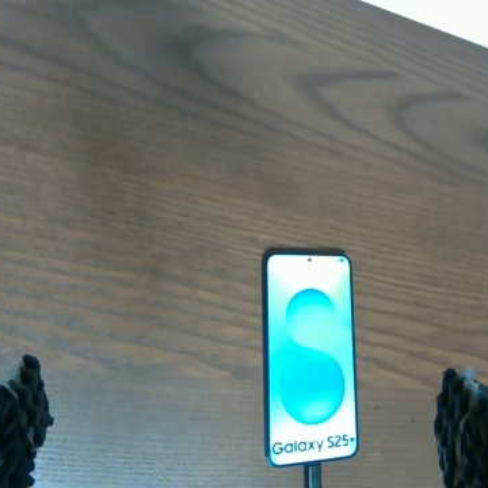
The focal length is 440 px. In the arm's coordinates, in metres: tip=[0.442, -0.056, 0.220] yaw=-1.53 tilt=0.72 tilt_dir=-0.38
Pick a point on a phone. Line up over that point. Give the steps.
Phone: at (311, 370)
Going straight down, the gripper lands at: (132, 351)
Offset right in the image: about 0.132 m
Offset up in the image: about -0.014 m
Image right, in the arm's axes = (cos(yaw), sin(yaw)) = (cos(-1.53), sin(-1.53)) = (0.041, -0.999)
Image up, in the arm's axes = (-sin(yaw), cos(yaw)) = (0.999, 0.041)
Move = offset right * image right + offset up * image up = 0.132 * (0.041, -0.999) + (-0.014) * (0.999, 0.041) = (-0.009, -0.132) m
New position = tip + move = (0.442, -0.056) + (-0.009, -0.132) = (0.433, -0.188) m
Length of the move = sqrt((-0.009)^2 + (-0.132)^2) = 0.132 m
Already lined up (within 0.02 m)? 0.132 >= 0.02, so no
